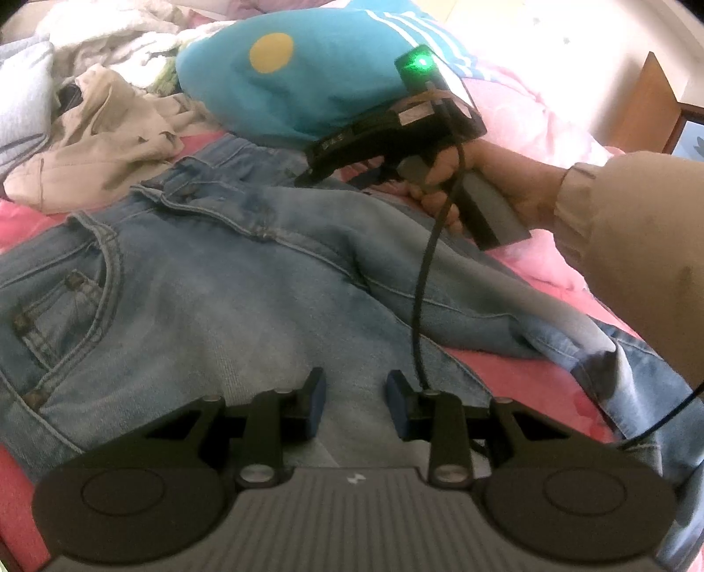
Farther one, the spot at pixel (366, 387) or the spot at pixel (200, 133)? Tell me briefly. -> Farther: the spot at pixel (200, 133)
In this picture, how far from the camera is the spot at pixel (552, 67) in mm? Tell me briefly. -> 1577 mm.
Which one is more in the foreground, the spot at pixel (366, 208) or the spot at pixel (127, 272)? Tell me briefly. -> the spot at pixel (127, 272)
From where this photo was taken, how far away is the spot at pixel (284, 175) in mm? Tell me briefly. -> 320 mm or so.
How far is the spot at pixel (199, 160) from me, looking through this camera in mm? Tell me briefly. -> Looks like 260 mm.
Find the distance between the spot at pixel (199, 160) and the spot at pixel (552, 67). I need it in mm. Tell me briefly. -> Just about 2551 mm.
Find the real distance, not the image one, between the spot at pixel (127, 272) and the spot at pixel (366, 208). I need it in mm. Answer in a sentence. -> The distance is about 186 mm.
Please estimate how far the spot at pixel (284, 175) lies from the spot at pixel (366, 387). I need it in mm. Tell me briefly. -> About 249 mm, straight-line.
